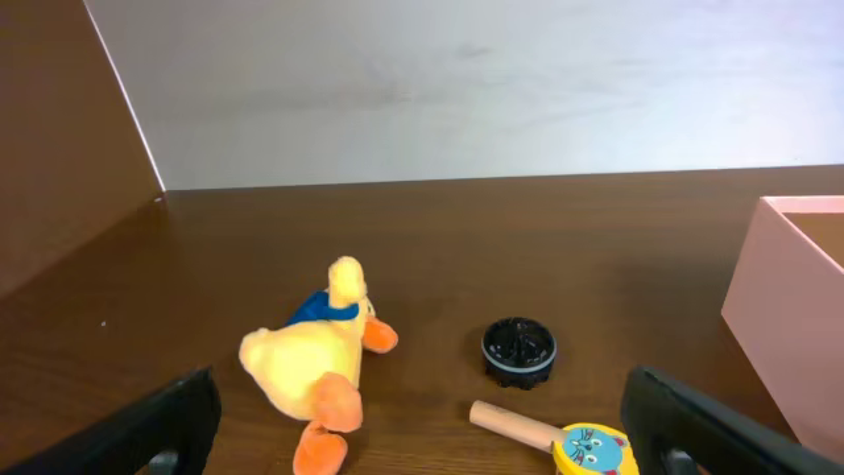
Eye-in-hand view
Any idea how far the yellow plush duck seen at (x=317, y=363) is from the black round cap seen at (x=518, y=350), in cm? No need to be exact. 14 cm
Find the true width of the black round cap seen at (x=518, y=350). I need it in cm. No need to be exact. 5 cm
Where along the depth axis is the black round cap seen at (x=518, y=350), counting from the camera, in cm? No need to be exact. 30 cm
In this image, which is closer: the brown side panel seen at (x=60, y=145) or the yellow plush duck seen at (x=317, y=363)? the yellow plush duck
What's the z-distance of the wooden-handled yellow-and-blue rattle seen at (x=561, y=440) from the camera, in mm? 245 mm
